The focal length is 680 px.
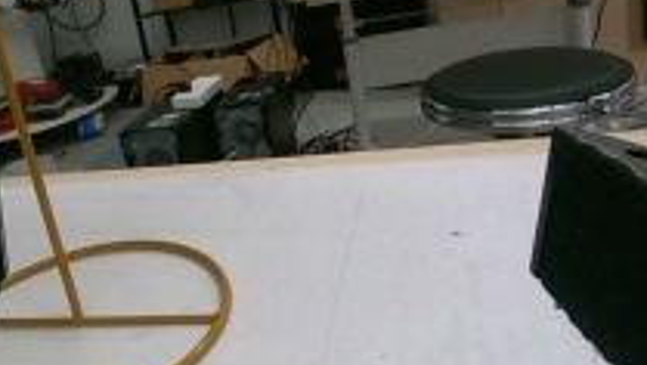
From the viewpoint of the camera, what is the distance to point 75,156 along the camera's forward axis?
2.714 m

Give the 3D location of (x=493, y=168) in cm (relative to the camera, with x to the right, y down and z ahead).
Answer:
(10.2, -1.0, 44.4)

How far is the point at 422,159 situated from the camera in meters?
0.475

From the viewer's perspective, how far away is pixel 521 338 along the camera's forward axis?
29.0 cm

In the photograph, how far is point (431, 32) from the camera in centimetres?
184.0

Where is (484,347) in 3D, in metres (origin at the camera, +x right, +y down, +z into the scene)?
(0.061, 0.064, 0.287)

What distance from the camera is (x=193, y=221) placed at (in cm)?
42.9

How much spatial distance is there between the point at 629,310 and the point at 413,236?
0.289 m

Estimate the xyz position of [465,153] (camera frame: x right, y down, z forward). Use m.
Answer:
(0.091, -0.021, 0.471)

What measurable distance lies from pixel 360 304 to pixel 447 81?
89.3 centimetres

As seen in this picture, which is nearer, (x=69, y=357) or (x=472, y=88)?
(x=69, y=357)

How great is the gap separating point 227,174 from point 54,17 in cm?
324.9

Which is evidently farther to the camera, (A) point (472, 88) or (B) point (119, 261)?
(A) point (472, 88)

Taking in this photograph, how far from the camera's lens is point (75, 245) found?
419 millimetres

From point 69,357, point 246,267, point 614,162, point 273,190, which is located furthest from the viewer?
point 273,190

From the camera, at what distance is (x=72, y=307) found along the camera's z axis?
32.4cm

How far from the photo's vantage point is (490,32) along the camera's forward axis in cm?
181.6

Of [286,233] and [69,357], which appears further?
[286,233]

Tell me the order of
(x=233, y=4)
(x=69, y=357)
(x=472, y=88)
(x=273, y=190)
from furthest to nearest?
(x=233, y=4)
(x=472, y=88)
(x=273, y=190)
(x=69, y=357)

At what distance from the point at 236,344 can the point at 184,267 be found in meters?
0.085

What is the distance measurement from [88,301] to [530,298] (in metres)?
0.217

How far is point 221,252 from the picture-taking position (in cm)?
38.6

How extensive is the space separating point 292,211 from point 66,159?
251.8 centimetres
